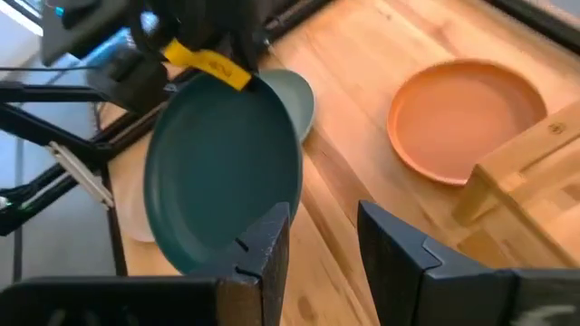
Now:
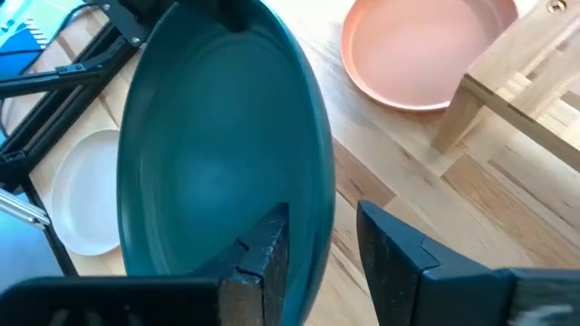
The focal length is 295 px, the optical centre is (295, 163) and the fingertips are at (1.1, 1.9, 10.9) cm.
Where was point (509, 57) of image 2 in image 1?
[513, 159]
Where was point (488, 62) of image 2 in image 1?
[495, 158]
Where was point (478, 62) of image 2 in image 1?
[488, 156]
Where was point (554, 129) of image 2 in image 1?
[539, 221]
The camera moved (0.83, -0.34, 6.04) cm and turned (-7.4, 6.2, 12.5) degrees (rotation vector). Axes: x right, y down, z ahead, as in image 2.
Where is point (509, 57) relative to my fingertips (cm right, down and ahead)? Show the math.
Match in image 1: (513, 159)
Lens distortion: small
Without the rotation = (513, 159) rotated by (7.4, -6.2, -12.5) degrees = (461, 81)
Parallax in x = 461 − 509 = -48 px
Pixels from centre = 461 − 295 = 166 px
Depth = (focal length × move right − pixels from centre × move ahead) ÷ parallax = (295 × 0.83 − 166 × 6.04) ÷ (-48) = (244.85 − 1002.64) ÷ (-48) = -757.79 ÷ (-48) = 15.8 cm
Right of the camera ≈ 11.7 cm
Down from the camera ≈ -5.7 cm
Offset = (right, down, depth) − fingertips = (11.7, -5.7, 15.8) − (1.1, 1.9, 10.9) = (10.6, -7.6, 4.9) cm
Would the fingertips close on that exact spot? no
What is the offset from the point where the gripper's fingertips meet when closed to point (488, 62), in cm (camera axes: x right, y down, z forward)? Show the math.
Match in image 1: (495, 158)
Lens distortion: small
Without the rotation = (495, 158) rotated by (7.4, -6.2, -12.5) degrees = (445, 83)
Parallax in x = 445 − 488 = -43 px
Pixels from centre = 445 − 295 = 150 px
Depth = (focal length × move right − pixels from centre × move ahead) ÷ parallax = (295 × 0.83 − 150 × 6.04) ÷ (-43) = (244.85 − 906) ÷ (-43) = -661.15 ÷ (-43) = 15.4 cm
Right of the camera ≈ 10.2 cm
Down from the camera ≈ -5.4 cm
Offset = (right, down, depth) − fingertips = (10.2, -5.4, 15.4) − (1.1, 1.9, 10.9) = (9.1, -7.3, 4.5) cm
Would the fingertips close on that exact spot? no
